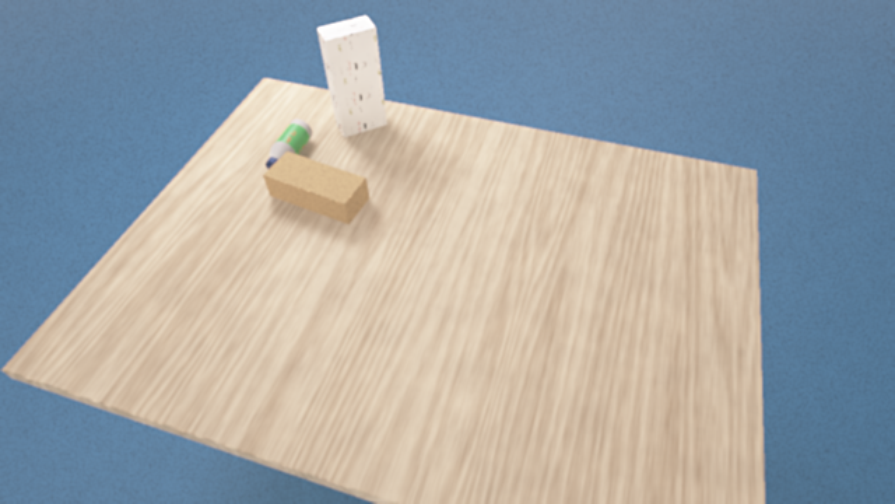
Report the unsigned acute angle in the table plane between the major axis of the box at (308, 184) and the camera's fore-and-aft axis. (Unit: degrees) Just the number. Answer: 63
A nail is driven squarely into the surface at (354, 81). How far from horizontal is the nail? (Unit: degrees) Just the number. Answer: 0
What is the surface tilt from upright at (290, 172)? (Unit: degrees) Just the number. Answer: 90
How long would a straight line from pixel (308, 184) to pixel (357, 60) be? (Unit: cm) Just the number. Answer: 25.8
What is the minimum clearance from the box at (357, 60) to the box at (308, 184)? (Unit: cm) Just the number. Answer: 13.2
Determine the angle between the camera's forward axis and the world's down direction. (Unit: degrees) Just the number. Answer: 40
